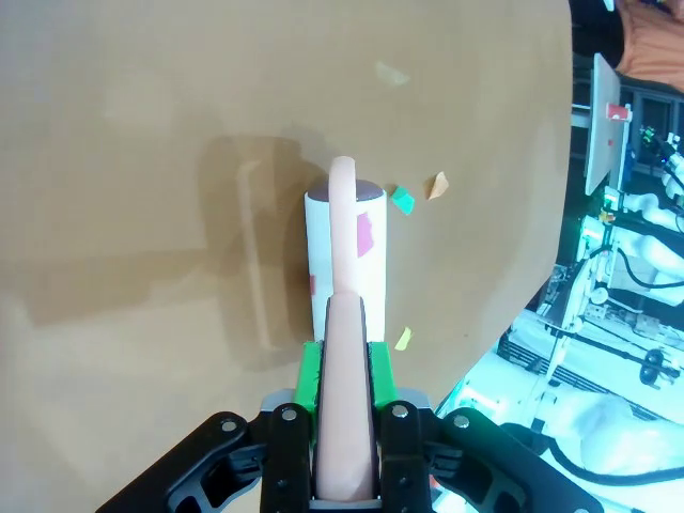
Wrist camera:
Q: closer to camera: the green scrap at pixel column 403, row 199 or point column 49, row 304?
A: point column 49, row 304
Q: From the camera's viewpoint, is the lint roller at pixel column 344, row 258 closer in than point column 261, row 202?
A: yes
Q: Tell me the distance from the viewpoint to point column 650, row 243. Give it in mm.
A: 1269mm
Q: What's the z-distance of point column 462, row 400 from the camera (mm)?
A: 739mm
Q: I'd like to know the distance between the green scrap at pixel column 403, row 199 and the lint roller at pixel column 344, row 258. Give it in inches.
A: 5.7in
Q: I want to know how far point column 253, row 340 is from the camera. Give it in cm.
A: 21.3cm
